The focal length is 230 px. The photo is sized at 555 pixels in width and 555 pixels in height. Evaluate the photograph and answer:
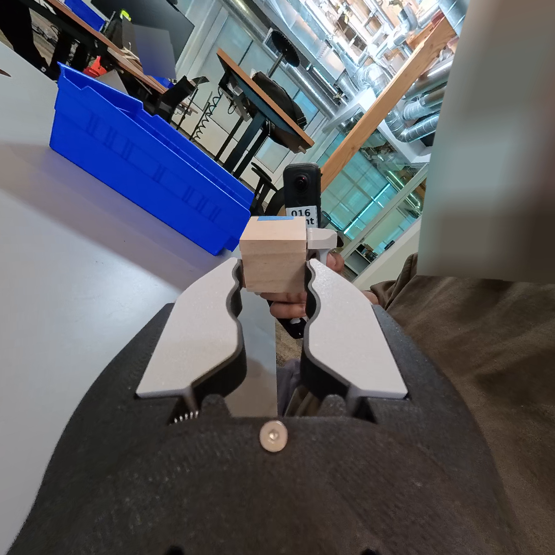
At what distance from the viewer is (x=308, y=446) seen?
49 mm

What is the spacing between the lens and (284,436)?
5.1 cm

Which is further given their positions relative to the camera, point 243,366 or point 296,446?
point 243,366

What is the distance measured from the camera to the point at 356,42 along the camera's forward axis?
3635mm

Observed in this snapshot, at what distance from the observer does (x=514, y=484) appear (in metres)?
0.15

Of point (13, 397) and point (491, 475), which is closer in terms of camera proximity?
point (491, 475)

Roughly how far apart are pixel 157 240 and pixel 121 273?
98mm

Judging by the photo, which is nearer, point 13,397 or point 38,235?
point 13,397

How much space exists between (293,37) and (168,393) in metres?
5.93

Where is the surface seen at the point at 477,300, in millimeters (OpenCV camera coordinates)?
(203, 23, 236)

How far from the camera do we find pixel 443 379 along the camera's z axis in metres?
0.07

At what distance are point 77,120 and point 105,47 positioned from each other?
9.275ft

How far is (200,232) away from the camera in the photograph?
38.2 centimetres

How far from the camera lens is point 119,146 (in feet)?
1.04

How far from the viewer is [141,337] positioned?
78 millimetres

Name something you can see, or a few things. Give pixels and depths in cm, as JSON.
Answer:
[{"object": "long blue bin", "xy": [144, 168], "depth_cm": 33.0}, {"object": "grey table", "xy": [75, 285], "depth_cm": 19.3}]

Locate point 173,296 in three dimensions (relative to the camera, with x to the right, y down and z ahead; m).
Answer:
(-0.117, 0.021, 0.262)

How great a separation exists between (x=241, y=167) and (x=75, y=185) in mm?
2509
